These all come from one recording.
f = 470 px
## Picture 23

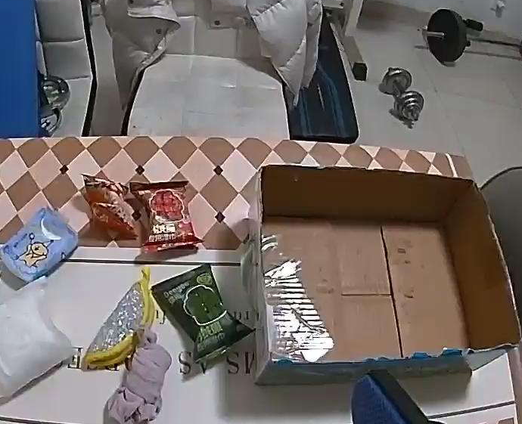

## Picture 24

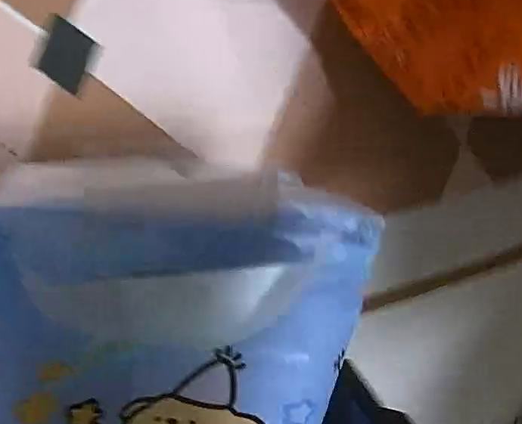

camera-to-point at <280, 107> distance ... 5 inches.
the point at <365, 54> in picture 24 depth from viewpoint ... 5 inches.
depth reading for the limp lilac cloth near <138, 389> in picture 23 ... 19 inches.
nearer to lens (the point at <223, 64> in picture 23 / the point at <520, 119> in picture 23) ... The point at <223, 64> in picture 23.
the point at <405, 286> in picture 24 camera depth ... 5 inches.
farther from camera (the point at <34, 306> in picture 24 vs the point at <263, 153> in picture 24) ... The point at <263, 153> in picture 24.
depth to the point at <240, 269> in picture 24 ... 3 inches.
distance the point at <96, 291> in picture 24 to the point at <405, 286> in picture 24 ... 4 inches.
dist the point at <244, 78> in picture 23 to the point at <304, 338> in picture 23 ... 35 inches.
